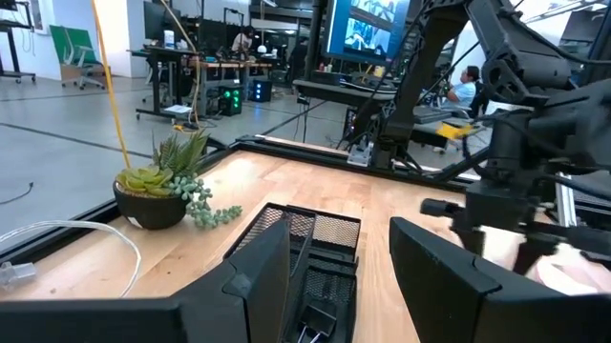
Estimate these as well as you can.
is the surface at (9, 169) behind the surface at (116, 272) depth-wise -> Yes.
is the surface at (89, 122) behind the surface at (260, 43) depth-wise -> No.
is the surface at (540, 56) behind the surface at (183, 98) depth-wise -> No.
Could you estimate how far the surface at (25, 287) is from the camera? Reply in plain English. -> That's 29 cm.
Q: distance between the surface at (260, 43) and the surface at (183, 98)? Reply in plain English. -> 153 cm or so.
